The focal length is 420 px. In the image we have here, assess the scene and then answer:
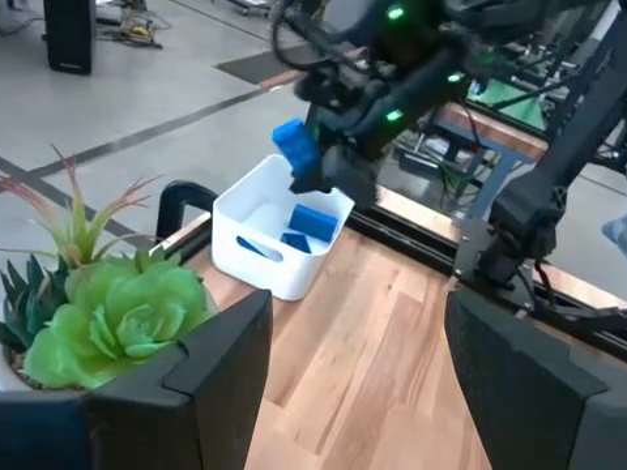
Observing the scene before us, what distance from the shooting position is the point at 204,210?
576mm

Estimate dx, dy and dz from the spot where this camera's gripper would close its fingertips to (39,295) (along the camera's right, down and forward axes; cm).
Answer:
(-16.0, 1.2, 12.0)

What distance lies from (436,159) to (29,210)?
229.0cm

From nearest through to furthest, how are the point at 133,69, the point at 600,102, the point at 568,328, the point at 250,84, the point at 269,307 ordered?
1. the point at 269,307
2. the point at 600,102
3. the point at 568,328
4. the point at 133,69
5. the point at 250,84

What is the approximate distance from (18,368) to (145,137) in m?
2.541

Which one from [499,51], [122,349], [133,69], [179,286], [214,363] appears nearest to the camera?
[214,363]

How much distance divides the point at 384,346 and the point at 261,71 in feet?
13.308

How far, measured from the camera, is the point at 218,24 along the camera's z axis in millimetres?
5131

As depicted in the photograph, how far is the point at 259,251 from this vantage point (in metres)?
0.479

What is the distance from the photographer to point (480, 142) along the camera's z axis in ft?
5.006

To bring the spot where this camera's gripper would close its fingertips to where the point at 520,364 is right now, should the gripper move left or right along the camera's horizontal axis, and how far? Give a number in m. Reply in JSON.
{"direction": "right", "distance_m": 0.022}

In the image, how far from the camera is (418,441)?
397 mm

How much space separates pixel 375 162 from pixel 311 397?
0.766 ft

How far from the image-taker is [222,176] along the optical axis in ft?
7.913

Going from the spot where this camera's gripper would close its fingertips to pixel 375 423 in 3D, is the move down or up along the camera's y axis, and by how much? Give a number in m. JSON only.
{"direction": "down", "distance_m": 0.161}

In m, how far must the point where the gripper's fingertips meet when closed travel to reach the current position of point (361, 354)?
0.376

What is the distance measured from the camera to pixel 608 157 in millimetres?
1483

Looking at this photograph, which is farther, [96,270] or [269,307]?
[96,270]

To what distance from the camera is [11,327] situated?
9.05 inches

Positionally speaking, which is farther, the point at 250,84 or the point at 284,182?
the point at 250,84

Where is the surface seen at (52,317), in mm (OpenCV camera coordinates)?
(-138, 44, 228)

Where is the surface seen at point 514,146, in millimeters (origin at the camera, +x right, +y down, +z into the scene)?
(716, -315, 1482)

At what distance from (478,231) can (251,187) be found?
39.9 centimetres

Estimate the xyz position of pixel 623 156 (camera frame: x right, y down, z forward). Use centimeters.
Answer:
(109.0, -27.8, 143.7)

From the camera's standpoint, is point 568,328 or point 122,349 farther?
point 568,328

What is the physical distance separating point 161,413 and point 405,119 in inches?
13.47

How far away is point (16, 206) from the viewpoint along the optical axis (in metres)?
1.790
